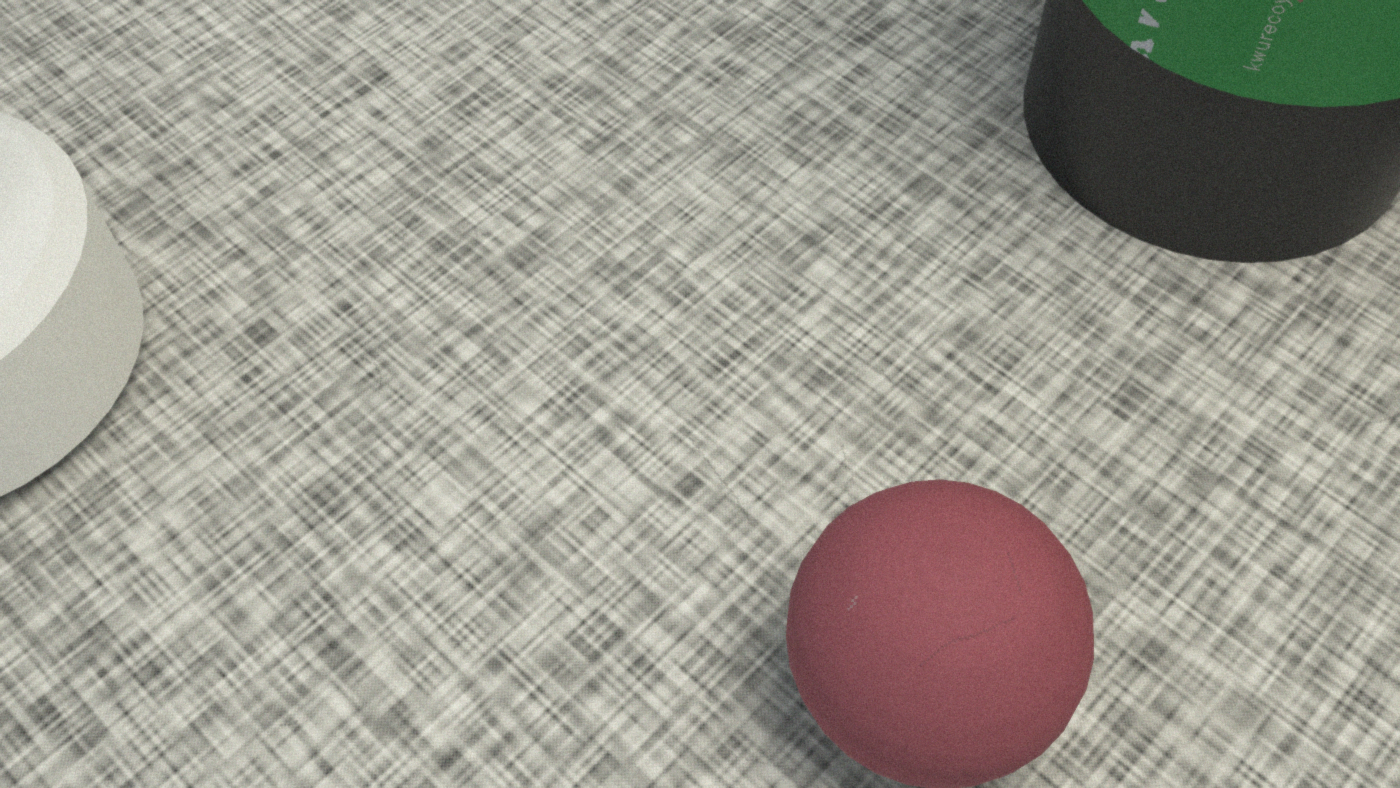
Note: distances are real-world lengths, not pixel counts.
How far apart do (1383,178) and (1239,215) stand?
1.03 inches

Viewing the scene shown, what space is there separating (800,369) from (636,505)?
0.040 metres

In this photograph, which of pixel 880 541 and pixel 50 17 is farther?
pixel 50 17

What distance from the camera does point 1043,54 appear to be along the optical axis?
0.877ft

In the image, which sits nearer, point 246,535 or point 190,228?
point 246,535

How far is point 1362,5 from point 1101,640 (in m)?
0.105

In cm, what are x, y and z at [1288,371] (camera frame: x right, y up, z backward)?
(10.5, 0.4, -24.8)

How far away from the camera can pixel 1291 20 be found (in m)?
0.216

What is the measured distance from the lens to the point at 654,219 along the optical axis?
0.270 meters

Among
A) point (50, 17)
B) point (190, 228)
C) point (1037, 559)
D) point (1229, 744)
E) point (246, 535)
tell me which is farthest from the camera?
point (50, 17)

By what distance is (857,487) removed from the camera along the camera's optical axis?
0.236 metres

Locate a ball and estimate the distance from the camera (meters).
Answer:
(940,634), 0.176 meters

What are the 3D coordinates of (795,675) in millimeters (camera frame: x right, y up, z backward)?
(13, -39, -194)

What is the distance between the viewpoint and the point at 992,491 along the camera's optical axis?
195mm

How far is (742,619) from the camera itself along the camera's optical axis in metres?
0.222

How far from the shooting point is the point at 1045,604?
0.180 m

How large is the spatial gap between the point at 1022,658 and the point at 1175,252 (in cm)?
11.6

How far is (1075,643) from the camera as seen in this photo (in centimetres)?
18.3
